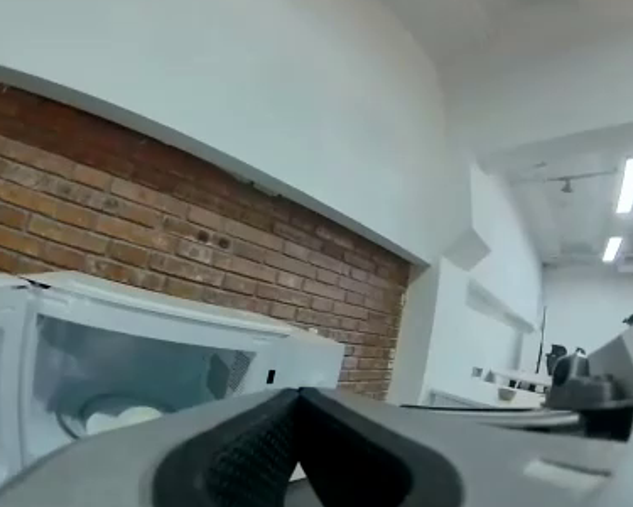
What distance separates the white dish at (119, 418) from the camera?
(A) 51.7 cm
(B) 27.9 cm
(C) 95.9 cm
B
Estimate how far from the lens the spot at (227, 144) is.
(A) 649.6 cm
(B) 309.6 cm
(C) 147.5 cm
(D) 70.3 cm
D
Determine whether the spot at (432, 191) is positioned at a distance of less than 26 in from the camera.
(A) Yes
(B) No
B
